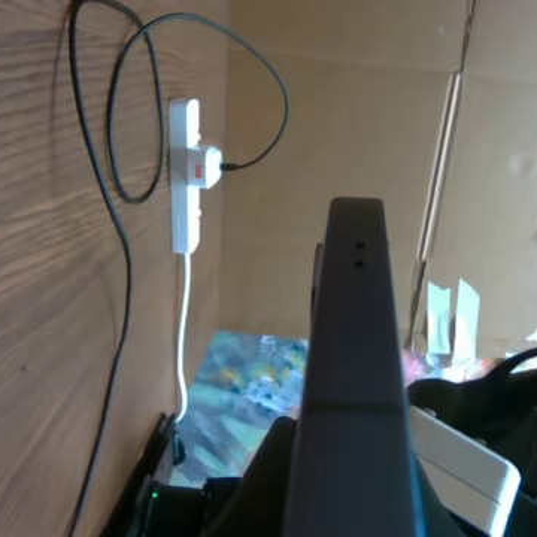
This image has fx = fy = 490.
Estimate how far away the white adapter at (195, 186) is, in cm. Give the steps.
Actual span: about 20.3 cm
Endpoints: (195, 100), (195, 248)
Span in pixels = 248 - 100 = 148 px
Distance from the camera = focal length * actual span / span in pixels = 490 * 20.3 / 148 = 67.2 cm
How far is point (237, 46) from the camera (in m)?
0.907
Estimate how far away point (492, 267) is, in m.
1.044
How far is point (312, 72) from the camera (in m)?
0.919
